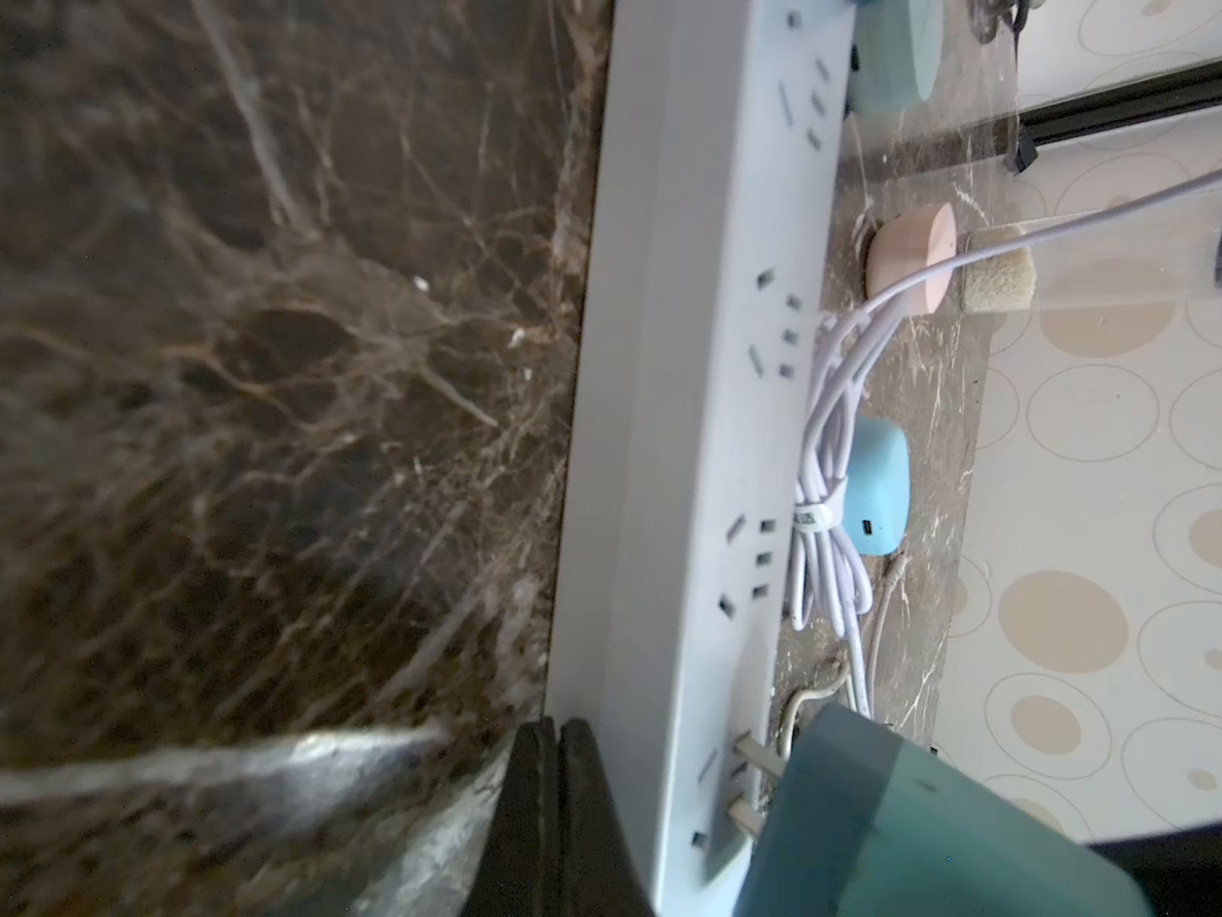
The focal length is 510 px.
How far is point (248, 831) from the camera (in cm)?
6.9
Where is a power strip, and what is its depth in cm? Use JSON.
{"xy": [728, 78], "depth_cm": 8.1}
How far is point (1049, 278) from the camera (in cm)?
39.0
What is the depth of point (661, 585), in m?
0.087
